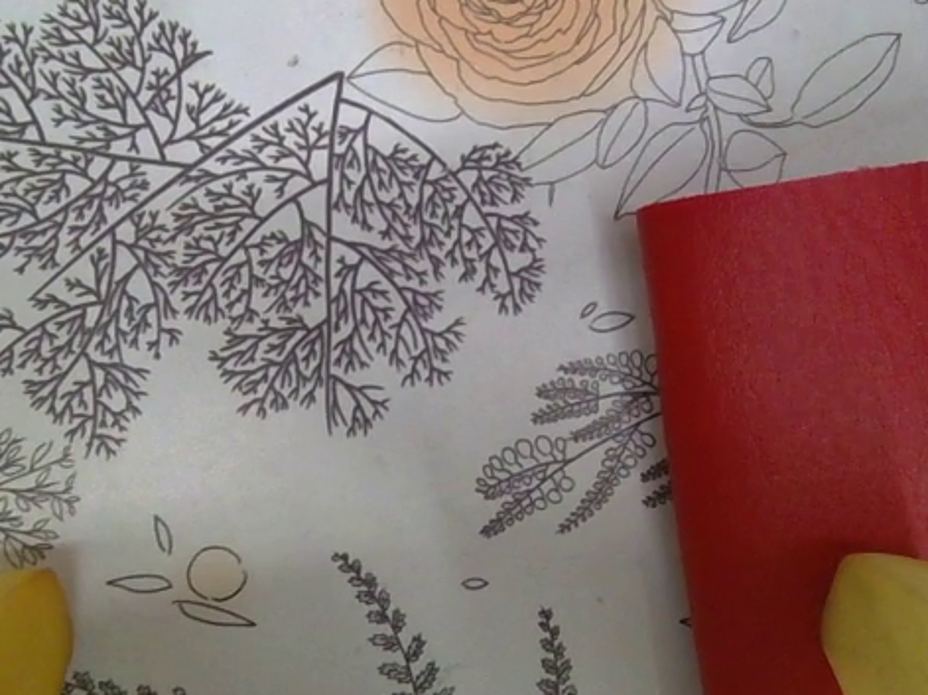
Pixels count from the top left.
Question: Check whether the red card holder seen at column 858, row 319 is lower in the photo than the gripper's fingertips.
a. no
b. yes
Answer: a

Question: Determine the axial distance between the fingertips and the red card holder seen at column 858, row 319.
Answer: 1.5 cm.

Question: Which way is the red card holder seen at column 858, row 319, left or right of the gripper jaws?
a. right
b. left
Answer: a

